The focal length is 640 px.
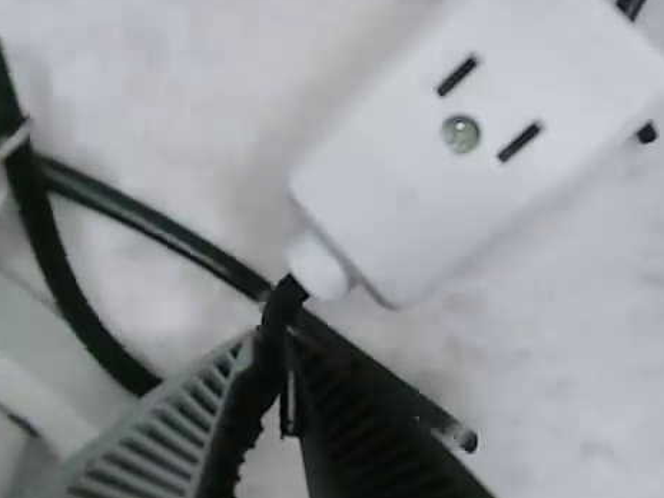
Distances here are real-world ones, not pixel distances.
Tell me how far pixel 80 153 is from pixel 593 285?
105mm

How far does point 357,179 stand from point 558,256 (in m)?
0.056

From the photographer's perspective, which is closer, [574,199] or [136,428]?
[136,428]

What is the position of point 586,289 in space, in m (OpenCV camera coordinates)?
(0.053, 0.008, 0.138)

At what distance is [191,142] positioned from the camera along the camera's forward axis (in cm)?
11.6

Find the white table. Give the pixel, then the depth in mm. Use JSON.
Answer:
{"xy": [648, 364], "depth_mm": 149}

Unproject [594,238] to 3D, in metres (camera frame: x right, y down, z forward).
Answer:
(0.053, -0.002, 0.132)

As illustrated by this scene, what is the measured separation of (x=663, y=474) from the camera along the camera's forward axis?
0.166 metres

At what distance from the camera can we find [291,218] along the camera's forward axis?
4.90 inches

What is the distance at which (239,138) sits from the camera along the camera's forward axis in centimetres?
11.6

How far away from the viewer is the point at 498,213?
9.7cm

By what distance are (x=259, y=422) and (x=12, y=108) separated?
0.226 feet

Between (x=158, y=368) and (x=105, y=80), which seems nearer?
(x=105, y=80)

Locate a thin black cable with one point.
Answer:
[155,229]

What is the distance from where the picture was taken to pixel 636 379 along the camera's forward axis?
0.151m

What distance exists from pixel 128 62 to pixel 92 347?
2.22 inches

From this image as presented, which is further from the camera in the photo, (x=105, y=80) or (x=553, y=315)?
(x=553, y=315)

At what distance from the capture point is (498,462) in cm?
15.9

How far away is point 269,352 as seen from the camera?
0.392ft

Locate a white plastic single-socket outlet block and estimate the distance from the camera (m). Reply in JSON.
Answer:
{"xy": [477, 120], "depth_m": 0.094}
